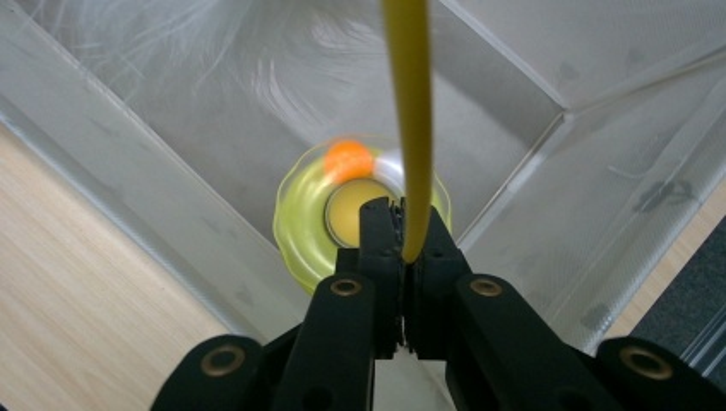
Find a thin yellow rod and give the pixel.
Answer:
[410, 129]

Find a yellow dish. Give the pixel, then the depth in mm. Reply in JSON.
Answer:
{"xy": [300, 213], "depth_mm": 172}

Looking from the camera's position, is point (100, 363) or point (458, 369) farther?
point (100, 363)

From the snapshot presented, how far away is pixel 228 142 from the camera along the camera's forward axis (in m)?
0.330

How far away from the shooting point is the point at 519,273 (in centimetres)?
21.8

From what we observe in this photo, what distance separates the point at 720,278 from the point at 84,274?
1355 millimetres

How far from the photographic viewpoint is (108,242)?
32.8 centimetres

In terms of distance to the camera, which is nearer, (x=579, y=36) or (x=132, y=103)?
(x=579, y=36)

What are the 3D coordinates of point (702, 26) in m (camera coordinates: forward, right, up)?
(0.205, 0.188, 0.099)

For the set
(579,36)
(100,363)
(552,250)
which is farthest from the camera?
(100,363)

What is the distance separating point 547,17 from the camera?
11.11 inches

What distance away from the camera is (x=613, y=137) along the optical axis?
241 mm

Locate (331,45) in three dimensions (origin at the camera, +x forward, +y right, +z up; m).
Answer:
(0.336, -0.028, 0.145)

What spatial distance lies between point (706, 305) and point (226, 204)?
1.235m

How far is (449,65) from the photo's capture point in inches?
13.27

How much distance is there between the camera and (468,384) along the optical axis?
69 mm

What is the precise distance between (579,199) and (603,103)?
11.9cm

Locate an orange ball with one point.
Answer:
(346, 158)

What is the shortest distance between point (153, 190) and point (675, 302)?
123.8cm

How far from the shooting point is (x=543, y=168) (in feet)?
1.040
